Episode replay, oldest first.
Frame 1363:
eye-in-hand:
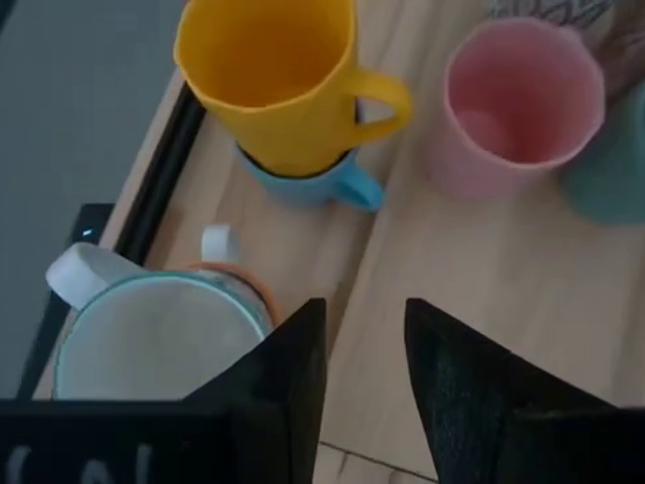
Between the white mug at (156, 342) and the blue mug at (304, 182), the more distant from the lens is the blue mug.
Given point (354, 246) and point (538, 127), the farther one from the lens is point (354, 246).
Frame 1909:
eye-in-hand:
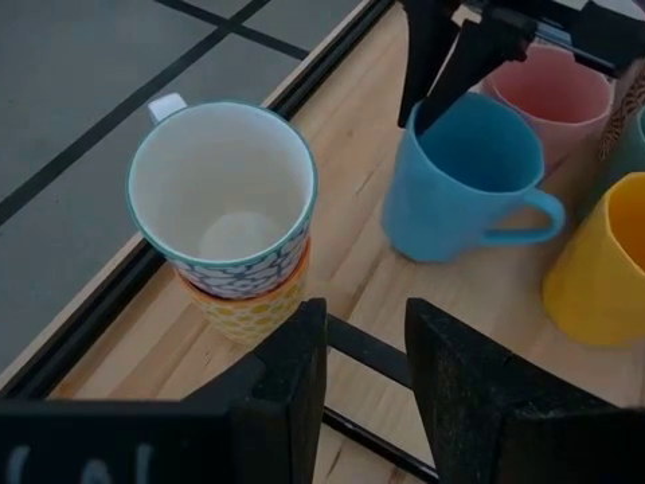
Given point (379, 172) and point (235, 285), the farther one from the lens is point (379, 172).
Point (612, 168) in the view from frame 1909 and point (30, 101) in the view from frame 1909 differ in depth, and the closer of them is point (612, 168) in the view from frame 1909.
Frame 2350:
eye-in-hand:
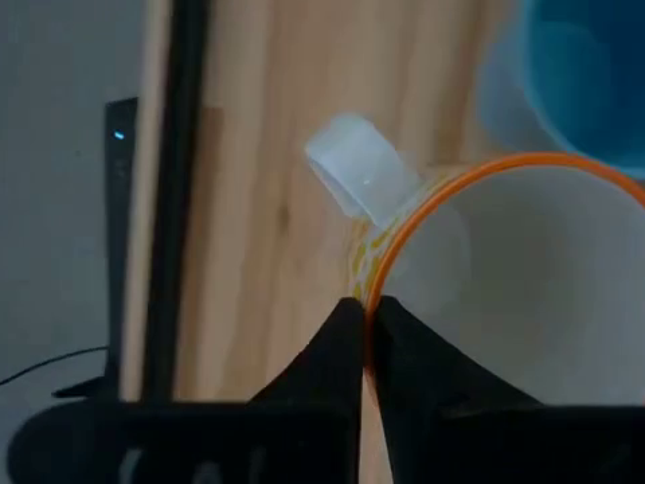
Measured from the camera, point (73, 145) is 119.4 cm away.
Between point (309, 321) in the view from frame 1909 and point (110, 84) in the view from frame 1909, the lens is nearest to point (309, 321) in the view from frame 1909.
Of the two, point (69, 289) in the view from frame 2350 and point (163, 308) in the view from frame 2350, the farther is point (69, 289) in the view from frame 2350.
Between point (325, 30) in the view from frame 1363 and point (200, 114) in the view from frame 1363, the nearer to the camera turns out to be point (325, 30) in the view from frame 1363.
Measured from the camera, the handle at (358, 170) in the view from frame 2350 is 11.2 cm away.
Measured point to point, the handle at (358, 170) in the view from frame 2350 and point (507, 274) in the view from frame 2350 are 7.2 cm apart.
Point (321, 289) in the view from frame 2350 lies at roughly 30.8 cm from the camera.
